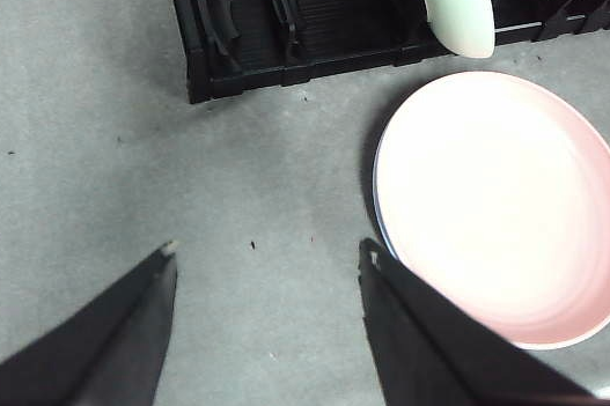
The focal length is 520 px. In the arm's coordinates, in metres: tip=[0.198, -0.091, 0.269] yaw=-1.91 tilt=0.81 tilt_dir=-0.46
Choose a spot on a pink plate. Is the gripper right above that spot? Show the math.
Pink plate: pixel (504, 201)
Going straight down, the gripper lands at: (222, 337)
Gap right in the image ~ 0.211 m
Gap up in the image ~ 0.097 m
Image right, in the arm's axes = (cos(yaw), sin(yaw)) = (cos(-1.91), sin(-1.91)) = (-0.333, -0.943)
Image up, in the arm's axes = (-sin(yaw), cos(yaw)) = (0.943, -0.333)
Move = gap right * image right + gap up * image up = 0.211 * (-0.333, -0.943) + 0.097 * (0.943, -0.333) = (0.021, -0.231) m
Target = tip + move = (0.198, -0.091) + (0.021, -0.231) = (0.219, -0.322) m
Length of the move = sqrt(0.021**2 + (-0.231)**2) = 0.232 m
Lined up (within 0.02 m)? 0.232 >= 0.02, so no
